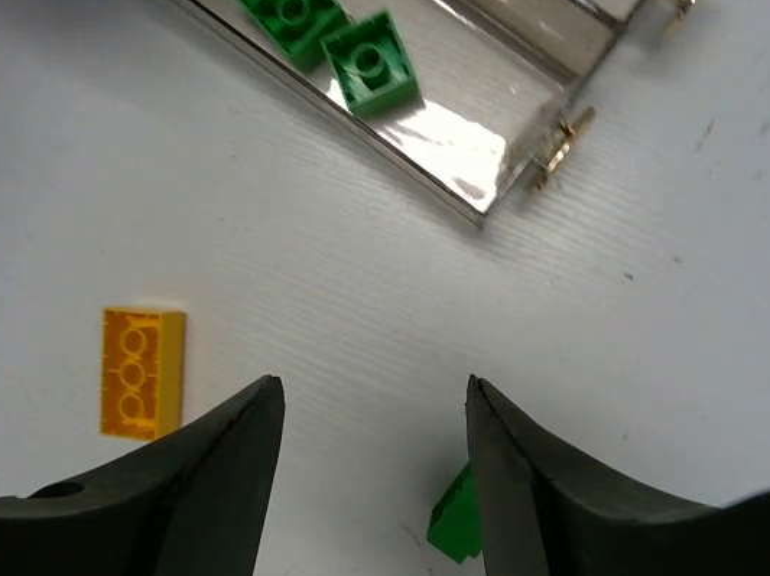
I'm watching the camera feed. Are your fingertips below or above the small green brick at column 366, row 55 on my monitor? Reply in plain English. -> In the photo, the fingertips are below the small green brick at column 366, row 55.
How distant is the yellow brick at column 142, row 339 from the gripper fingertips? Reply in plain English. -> It measures 17.5 centimeters.
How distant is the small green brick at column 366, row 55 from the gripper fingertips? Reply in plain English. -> It measures 16.4 centimeters.
